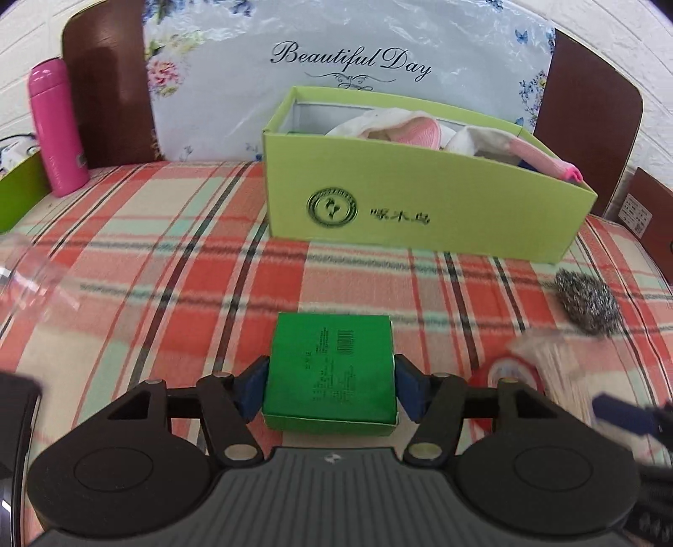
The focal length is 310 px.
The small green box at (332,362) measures 5.4cm across.
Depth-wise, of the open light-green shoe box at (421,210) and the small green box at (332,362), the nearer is the small green box.
